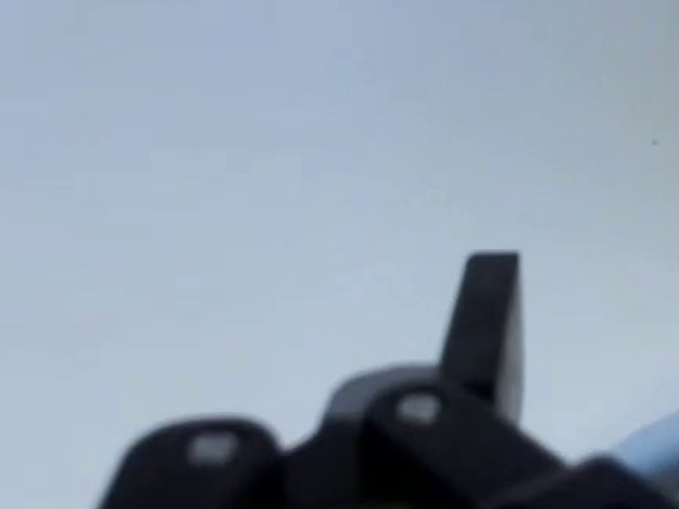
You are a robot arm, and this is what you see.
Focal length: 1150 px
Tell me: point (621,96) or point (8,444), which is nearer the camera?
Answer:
point (621,96)
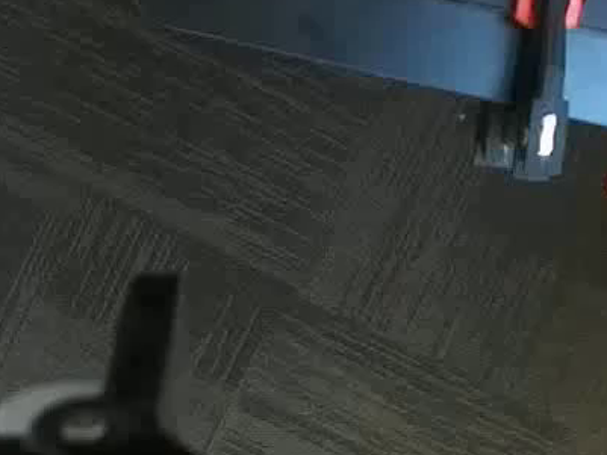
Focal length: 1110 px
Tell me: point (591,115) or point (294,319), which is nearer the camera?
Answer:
point (591,115)
